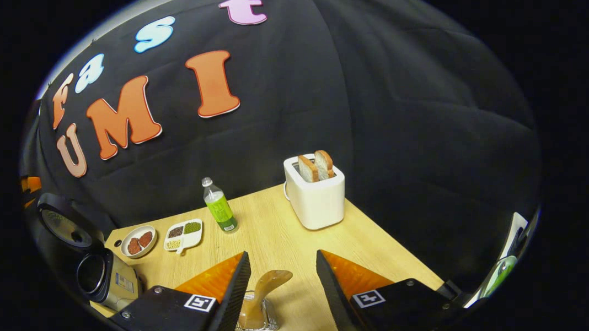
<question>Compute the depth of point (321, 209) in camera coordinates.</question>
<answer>0.413m</answer>
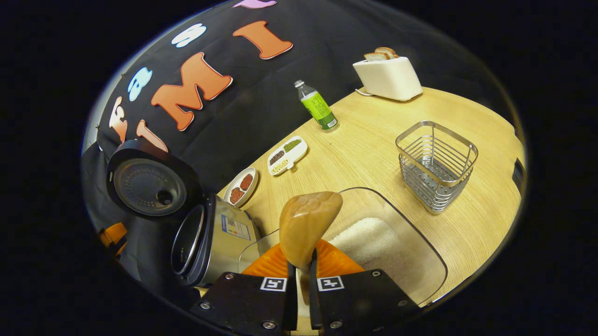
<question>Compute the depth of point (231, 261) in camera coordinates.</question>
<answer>0.176m</answer>
